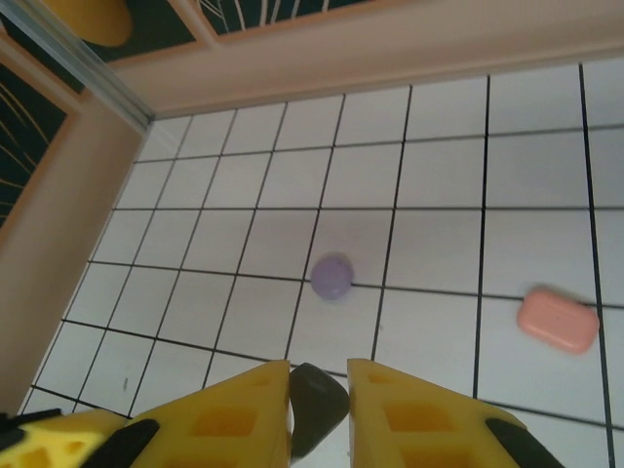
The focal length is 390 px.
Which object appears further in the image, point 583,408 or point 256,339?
point 256,339

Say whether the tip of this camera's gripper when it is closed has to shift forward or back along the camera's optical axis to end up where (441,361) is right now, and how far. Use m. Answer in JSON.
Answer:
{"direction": "forward", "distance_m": 0.282}

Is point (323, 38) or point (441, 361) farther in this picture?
point (323, 38)

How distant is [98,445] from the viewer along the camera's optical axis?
0.151m

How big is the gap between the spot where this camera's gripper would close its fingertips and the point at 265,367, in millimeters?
16

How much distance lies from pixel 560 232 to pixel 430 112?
22.4 cm

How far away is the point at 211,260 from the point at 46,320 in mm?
314

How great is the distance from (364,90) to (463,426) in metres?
0.574

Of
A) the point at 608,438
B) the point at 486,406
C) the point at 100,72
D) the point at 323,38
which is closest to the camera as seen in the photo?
the point at 486,406

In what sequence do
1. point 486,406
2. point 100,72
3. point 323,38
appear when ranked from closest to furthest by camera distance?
point 486,406, point 323,38, point 100,72

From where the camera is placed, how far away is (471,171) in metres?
0.450

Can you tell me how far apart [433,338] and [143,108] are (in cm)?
71.0

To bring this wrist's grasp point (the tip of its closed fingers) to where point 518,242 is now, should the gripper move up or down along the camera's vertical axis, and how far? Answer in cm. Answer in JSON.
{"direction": "up", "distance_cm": 3.0}

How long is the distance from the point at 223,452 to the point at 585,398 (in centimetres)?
37.3

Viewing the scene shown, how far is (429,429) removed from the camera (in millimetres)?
71

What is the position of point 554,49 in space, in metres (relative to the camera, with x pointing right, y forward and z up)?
(0.302, 0.474, 0.235)

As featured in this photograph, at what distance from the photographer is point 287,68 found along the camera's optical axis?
0.610 metres

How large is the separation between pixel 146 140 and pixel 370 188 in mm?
477

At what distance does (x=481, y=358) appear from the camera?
14.28 inches

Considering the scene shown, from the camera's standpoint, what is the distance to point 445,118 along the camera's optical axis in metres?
0.496

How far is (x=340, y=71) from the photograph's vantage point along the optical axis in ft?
1.932

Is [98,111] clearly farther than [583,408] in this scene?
Yes

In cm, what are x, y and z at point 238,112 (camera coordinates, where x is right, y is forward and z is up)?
(-12.7, 66.5, 21.7)

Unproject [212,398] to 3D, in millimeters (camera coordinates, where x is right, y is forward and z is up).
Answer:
(-19, 71, -30)

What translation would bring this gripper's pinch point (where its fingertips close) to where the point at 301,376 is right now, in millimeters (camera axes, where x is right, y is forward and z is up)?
(-5, 4, -1)

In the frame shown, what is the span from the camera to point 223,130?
0.660 meters

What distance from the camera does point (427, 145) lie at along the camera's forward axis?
1.603 feet
